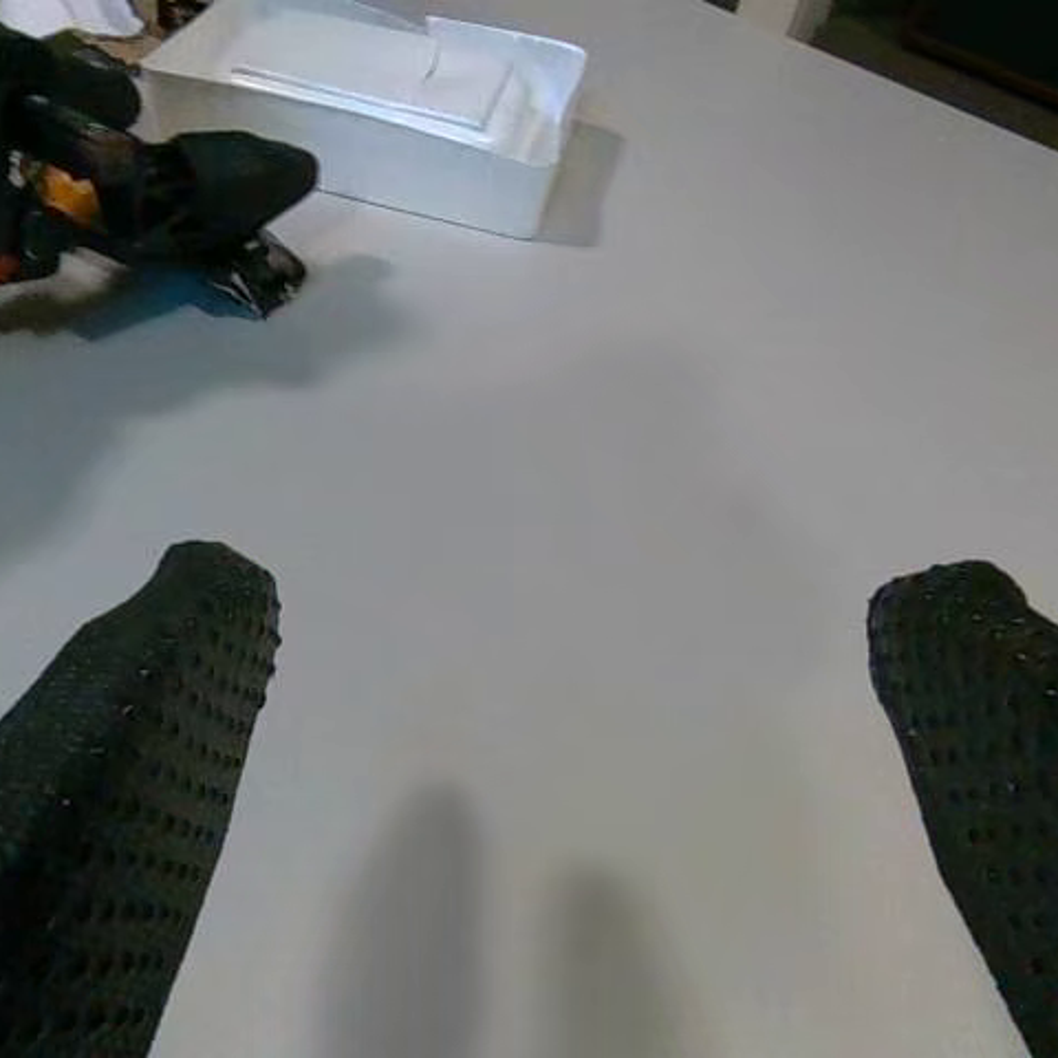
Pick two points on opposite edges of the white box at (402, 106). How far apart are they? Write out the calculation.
Physical size ≈ 15.0 cm
Edge pixels: (161, 48), (564, 145)
Size in pixels = √((564 − 161)² + (145 − 48)²) = 415 px
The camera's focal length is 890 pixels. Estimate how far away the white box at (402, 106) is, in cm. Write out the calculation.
Depth = focal length × physical size / size in pixels = 890 × 15.0 / 415 = 32.2 cm
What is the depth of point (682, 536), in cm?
24.0
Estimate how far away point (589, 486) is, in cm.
24.7
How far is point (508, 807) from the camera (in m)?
0.180
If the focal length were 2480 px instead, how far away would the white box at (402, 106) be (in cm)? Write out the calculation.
Depth = focal length × physical size / size in pixels = 2480 × 15.0 / 415 = 89.6 cm
